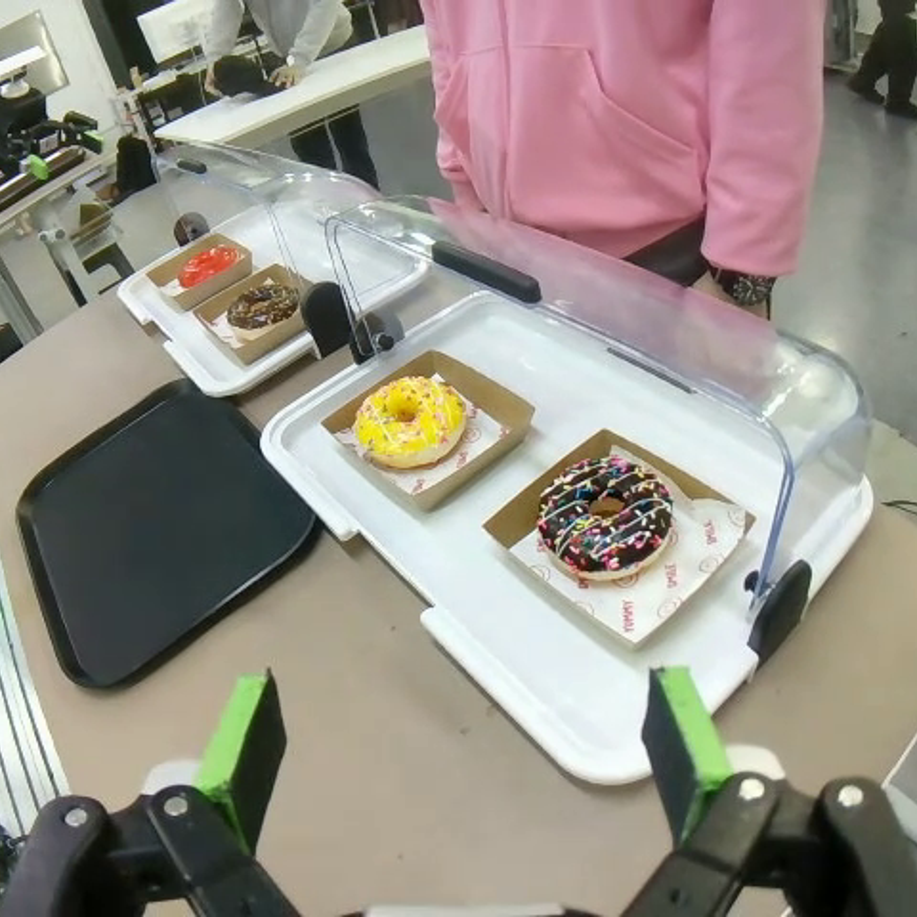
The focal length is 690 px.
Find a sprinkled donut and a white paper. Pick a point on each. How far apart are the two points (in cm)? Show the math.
Sprinkled donut: at (608, 511), depth ≈ 44.5 cm
White paper: at (637, 602), depth ≈ 43.2 cm
Difference across the image ≈ 6.2 cm
Depth difference = 44.5 - 43.2 = 1.3 cm
Distance = √(difference across the image² + depth difference²) = √(6.2² + 1.3²) = 6.3 cm
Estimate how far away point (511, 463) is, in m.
0.548
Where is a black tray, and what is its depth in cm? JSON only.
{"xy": [161, 516], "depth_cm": 61.0}
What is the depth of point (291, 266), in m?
0.860
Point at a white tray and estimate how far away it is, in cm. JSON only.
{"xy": [560, 677], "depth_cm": 40.1}
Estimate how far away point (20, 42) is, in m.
3.842
